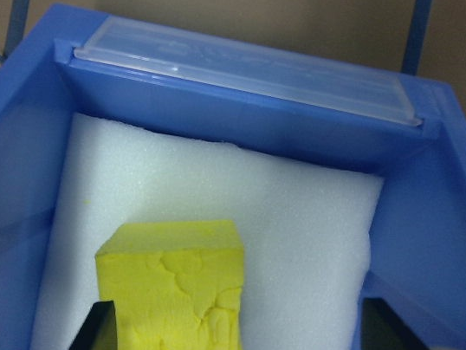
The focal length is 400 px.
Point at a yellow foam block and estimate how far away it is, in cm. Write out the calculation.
Pixel: (171, 276)
Edges: (101, 297), (240, 296)
Size in pixels = sqrt((240 - 101)^2 + (297 - 296)^2) = 139 px
True size: about 5.3 cm
Depth = focal length * true size / size in pixels = 400 * 5.3 / 139 = 15.3 cm
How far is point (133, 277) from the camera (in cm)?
15.3
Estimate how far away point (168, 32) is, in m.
0.193
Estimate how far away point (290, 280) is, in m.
0.216
